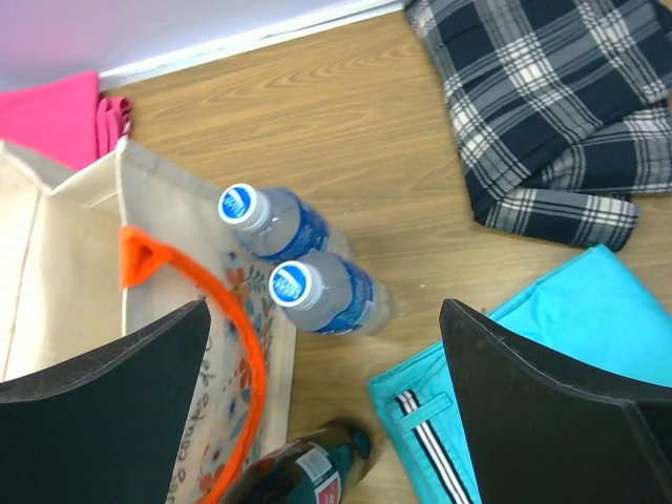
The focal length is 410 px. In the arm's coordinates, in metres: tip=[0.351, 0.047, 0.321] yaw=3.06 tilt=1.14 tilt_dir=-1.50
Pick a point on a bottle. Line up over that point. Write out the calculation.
Bottle: pixel (328, 296)
Going straight down, the gripper lands at: (427, 340)
Error right in the image ~ -0.044 m
Error up in the image ~ 0.024 m
Image right, in the arm's axes = (cos(yaw), sin(yaw)) = (cos(3.06), sin(3.06)) = (-0.997, 0.082)
Image up, in the arm's axes = (-sin(yaw), cos(yaw)) = (-0.082, -0.997)
Move = error right * image right + error up * image up = -0.044 * (-0.997, 0.082) + 0.024 * (-0.082, -0.997) = (0.042, -0.028) m
Target = tip + move = (0.351, 0.047) + (0.042, -0.028) = (0.393, 0.019) m
Length of the move = sqrt(0.042**2 + (-0.028)**2) = 0.050 m
Lined up before moving (within 0.02 m)? 0.050 >= 0.02, so no
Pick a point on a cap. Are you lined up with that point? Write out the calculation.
Cap: pixel (244, 207)
Going straight down, the gripper lands at: (427, 340)
Error right in the image ~ -0.095 m
Error up in the image ~ 0.087 m
Image right, in the arm's axes = (cos(yaw), sin(yaw)) = (cos(3.06), sin(3.06)) = (-0.997, 0.082)
Image up, in the arm's axes = (-sin(yaw), cos(yaw)) = (-0.082, -0.997)
Move = error right * image right + error up * image up = -0.095 * (-0.997, 0.082) + 0.087 * (-0.082, -0.997) = (0.088, -0.095) m
Target = tip + move = (0.351, 0.047) + (0.088, -0.095) = (0.439, -0.048) m
Length of the move = sqrt(0.088**2 + (-0.095)**2) = 0.129 m
Lined up (within 0.02 m)? 0.129 >= 0.02, so no
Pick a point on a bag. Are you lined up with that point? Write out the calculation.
Bag: pixel (66, 307)
Going straight down, the gripper lands at: (427, 340)
Error right in the image ~ -0.269 m
Error up in the image ~ 0.026 m
Image right, in the arm's axes = (cos(yaw), sin(yaw)) = (cos(3.06), sin(3.06)) = (-0.997, 0.082)
Image up, in the arm's axes = (-sin(yaw), cos(yaw)) = (-0.082, -0.997)
Move = error right * image right + error up * image up = -0.269 * (-0.997, 0.082) + 0.026 * (-0.082, -0.997) = (0.266, -0.048) m
Target = tip + move = (0.351, 0.047) + (0.266, -0.048) = (0.617, -0.001) m
Length of the move = sqrt(0.266**2 + (-0.048)**2) = 0.270 m
Lined up (within 0.02 m)? 0.270 >= 0.02, so no
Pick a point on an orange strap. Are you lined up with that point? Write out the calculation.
Orange strap: pixel (143, 256)
Going straight down, the gripper lands at: (427, 340)
Error right in the image ~ -0.136 m
Error up in the image ~ 0.044 m
Image right, in the arm's axes = (cos(yaw), sin(yaw)) = (cos(3.06), sin(3.06)) = (-0.997, 0.082)
Image up, in the arm's axes = (-sin(yaw), cos(yaw)) = (-0.082, -0.997)
Move = error right * image right + error up * image up = -0.136 * (-0.997, 0.082) + 0.044 * (-0.082, -0.997) = (0.132, -0.055) m
Target = tip + move = (0.351, 0.047) + (0.132, -0.055) = (0.483, -0.008) m
Length of the move = sqrt(0.132**2 + (-0.055)**2) = 0.143 m
Lined up (within 0.02 m)? 0.143 >= 0.02, so no
